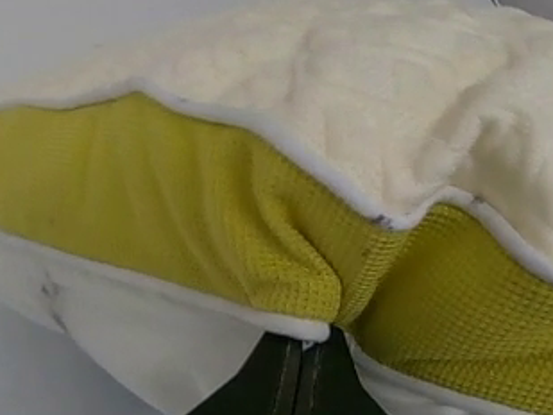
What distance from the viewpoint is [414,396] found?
13.4 cm

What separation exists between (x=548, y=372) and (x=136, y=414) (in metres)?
0.28

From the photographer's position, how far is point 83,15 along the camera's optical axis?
42.1 centimetres

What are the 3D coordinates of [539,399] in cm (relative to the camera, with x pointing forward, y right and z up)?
(12.4, 4.9, -3.6)

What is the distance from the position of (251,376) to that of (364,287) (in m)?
0.03

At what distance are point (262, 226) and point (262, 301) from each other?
0.01 metres

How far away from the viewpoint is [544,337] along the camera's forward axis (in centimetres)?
12.2

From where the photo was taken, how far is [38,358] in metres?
0.35

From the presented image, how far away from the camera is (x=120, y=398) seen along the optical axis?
14.38 inches

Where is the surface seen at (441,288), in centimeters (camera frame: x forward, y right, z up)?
(12.8, 3.1, -1.5)

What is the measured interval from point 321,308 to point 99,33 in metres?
0.34

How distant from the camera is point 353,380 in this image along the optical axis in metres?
0.10

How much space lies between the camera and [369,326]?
0.451 feet

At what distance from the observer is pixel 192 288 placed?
15.2 centimetres

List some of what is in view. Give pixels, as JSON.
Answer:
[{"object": "pillow", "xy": [510, 127]}]
